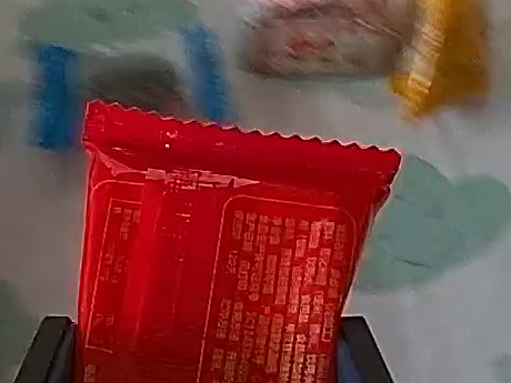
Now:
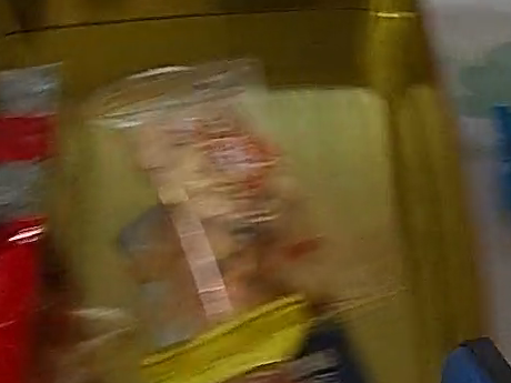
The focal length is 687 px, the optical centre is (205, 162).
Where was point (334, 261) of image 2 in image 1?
out of view
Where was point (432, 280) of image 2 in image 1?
out of view
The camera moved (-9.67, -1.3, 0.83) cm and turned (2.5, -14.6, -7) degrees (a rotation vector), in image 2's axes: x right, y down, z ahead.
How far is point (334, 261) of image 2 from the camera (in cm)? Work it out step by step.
Same point in image 1: out of view, so can't triangulate
Depth by eye ≈ 18.4 cm
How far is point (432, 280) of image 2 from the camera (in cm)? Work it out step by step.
Same point in image 1: out of view, so can't triangulate
Depth by eye ≈ 20.9 cm
